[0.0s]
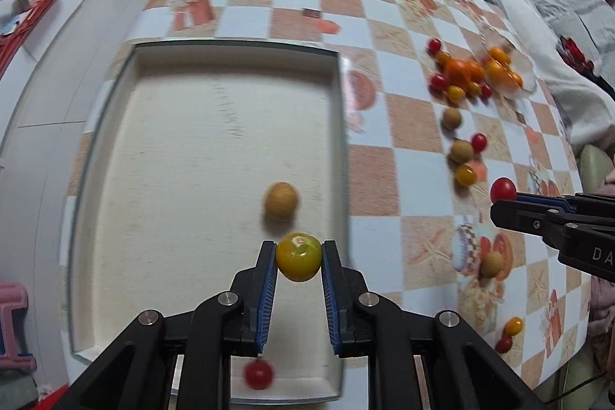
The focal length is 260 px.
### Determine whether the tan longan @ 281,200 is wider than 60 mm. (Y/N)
N.

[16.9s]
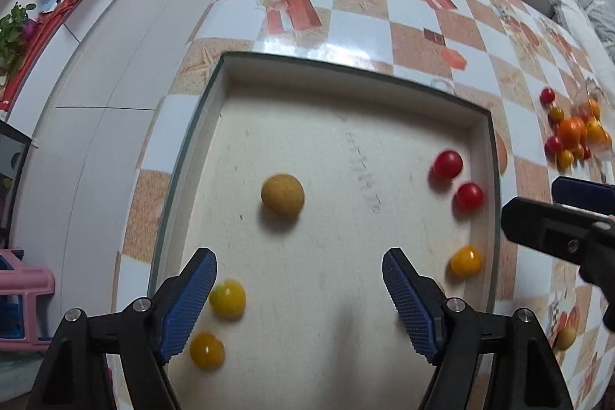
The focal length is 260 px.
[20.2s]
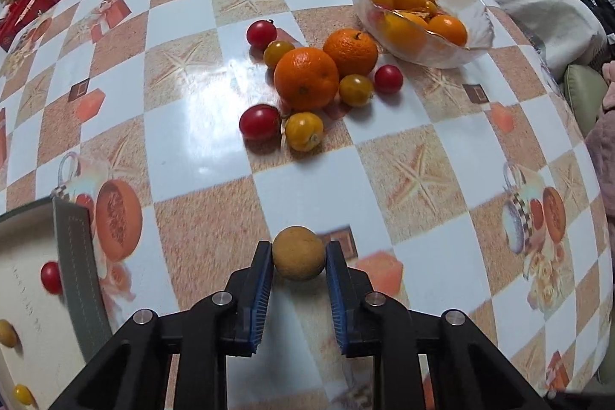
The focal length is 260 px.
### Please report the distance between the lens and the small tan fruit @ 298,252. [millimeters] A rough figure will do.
Approximately 110 mm.

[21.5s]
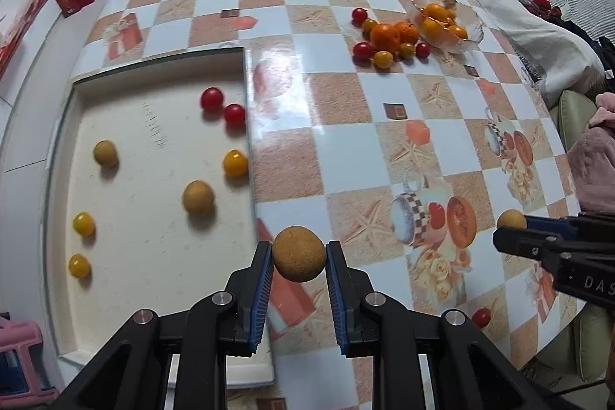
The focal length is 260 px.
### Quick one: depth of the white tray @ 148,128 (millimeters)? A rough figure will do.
Approximately 226 mm.

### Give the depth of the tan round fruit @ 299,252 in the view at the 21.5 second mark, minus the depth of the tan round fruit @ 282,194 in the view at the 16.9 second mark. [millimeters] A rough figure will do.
-37 mm.

